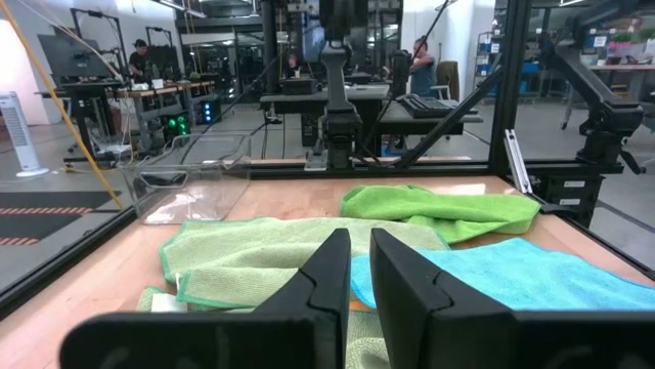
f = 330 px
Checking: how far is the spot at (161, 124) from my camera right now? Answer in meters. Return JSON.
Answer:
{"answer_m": 4.28}
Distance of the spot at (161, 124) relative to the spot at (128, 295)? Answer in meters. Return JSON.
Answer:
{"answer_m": 4.49}
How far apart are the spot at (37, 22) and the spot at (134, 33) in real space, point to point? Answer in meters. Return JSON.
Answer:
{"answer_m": 0.99}
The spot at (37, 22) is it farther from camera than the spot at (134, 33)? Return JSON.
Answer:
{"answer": false}
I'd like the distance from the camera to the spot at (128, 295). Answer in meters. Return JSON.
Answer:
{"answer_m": 0.37}
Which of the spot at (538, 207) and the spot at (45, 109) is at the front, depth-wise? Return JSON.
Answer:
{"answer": "spot at (538, 207)"}
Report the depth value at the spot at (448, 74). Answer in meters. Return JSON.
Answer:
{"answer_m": 3.94}
